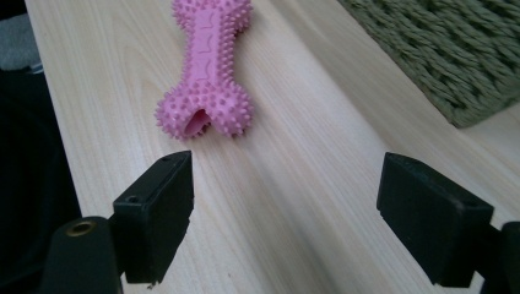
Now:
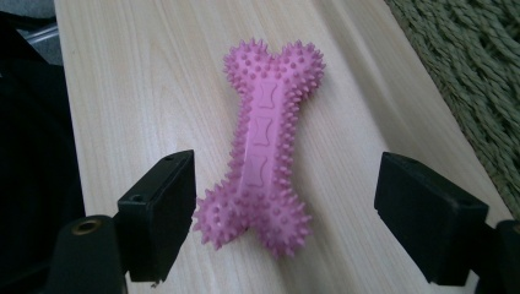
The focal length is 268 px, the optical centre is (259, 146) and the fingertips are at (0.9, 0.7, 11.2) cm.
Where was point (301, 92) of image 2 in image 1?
[234, 18]
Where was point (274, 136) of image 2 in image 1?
[214, 45]
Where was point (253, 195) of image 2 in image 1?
[201, 85]
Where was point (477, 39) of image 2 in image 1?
out of view
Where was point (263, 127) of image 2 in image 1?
[204, 40]
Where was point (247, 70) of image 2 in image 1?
[188, 7]
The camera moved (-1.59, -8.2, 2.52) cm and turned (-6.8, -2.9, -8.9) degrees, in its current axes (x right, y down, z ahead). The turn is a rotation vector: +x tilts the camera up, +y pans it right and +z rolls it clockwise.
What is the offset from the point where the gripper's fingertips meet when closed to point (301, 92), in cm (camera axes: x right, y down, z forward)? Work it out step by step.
Match in image 1: (234, 18)
Lens distortion: small
Without the rotation = (234, 18) rotated by (6.8, 2.9, 8.9) degrees = (270, -25)
Shift in y = -25 - 92 = -117 px
Pixels from centre = -25 - 146 = -171 px
Depth = (focal length * move down - pixels from centre * move ahead) / shift = (268 * (-8.2) - (-171) * 2.52) / (-117) = (-2197.6 - (-430.92)) / (-117) = -1766.68 / (-117) = 15.1 cm
Right of the camera = (x - centre x) * depth / focal length = (301 - 259) * 15.1 / 268 = 2.4 cm
Down from the camera = (y - centre y) * depth / focal length = (92 - 146) * 15.1 / 268 = -3.0 cm
From the fingertips = (right, down, depth) - fingertips = (2.4, -3.0, 15.1) - (0.9, 0.7, 11.2) = (1.5, -3.7, 3.9) cm
Between the fingers? no
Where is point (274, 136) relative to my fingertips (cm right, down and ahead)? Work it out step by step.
Match in image 1: (214, 45)
Lens distortion: small
Without the rotation = (214, 45) rotated by (6.8, 2.9, 8.9) degrees = (245, 3)
Shift in y = 3 - 136 = -133 px
Pixels from centre = 3 - 146 = -143 px
Depth = (focal length * move down - pixels from centre * move ahead) / shift = (268 * (-8.2) - (-143) * 2.52) / (-133) = (-2197.6 - (-360.36)) / (-133) = -1837.24 / (-133) = 13.8 cm
Right of the camera = (x - centre x) * depth / focal length = (274 - 259) * 13.8 / 268 = 0.8 cm
Down from the camera = (y - centre y) * depth / focal length = (136 - 146) * 13.8 / 268 = -0.5 cm
From the fingertips = (right, down, depth) - fingertips = (0.8, -0.5, 13.8) - (0.9, 0.7, 11.2) = (-0.1, -1.2, 2.6) cm
Between the fingers? no
